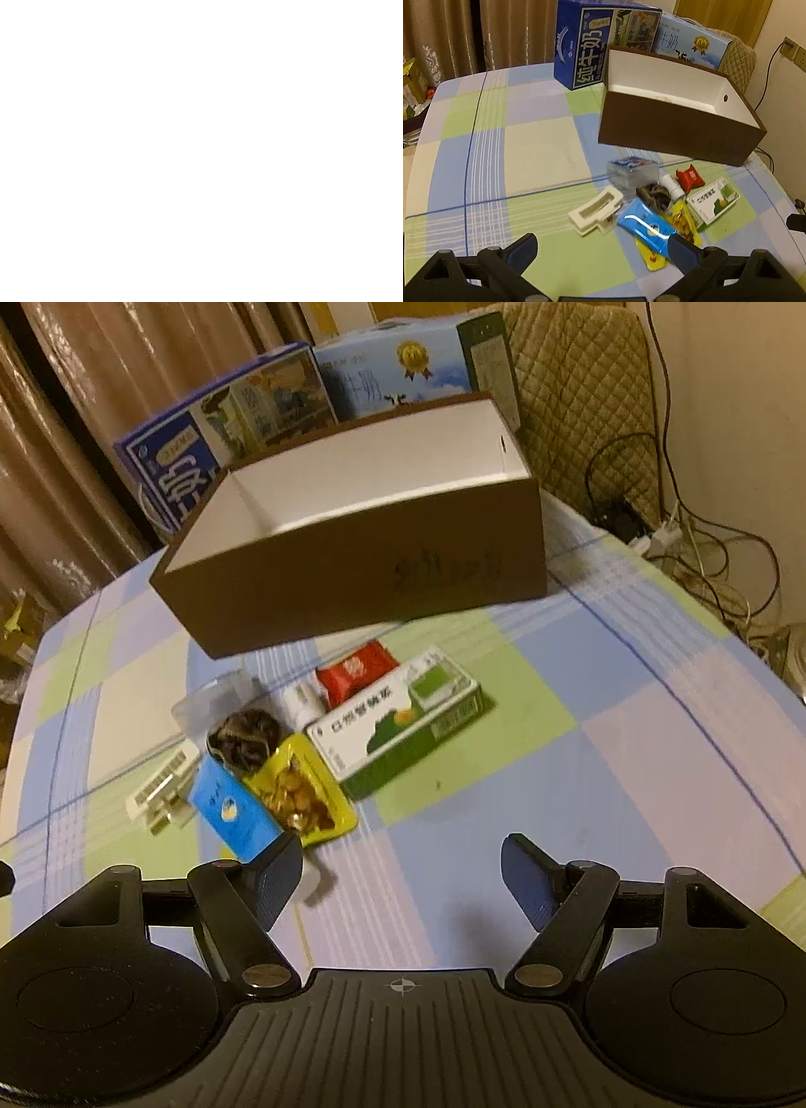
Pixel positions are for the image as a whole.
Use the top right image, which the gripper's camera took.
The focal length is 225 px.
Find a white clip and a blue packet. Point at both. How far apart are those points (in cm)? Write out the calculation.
White clip: pixel (596, 209), depth ≈ 32.9 cm
Blue packet: pixel (646, 227), depth ≈ 31.5 cm
Gap in the image plane ≈ 7.6 cm
Depth gap = 32.9 - 31.5 = 1.4 cm
Distance = sqrt(gap in the image plane^2 + depth gap^2) = sqrt(7.6^2 + 1.4^2) = 7.7 cm
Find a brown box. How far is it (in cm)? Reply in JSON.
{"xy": [677, 135], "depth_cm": 40.2}
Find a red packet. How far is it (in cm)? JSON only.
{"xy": [690, 178], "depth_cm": 38.4}
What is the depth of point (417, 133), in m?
0.743
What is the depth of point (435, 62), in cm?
109.4
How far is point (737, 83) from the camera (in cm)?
83.5
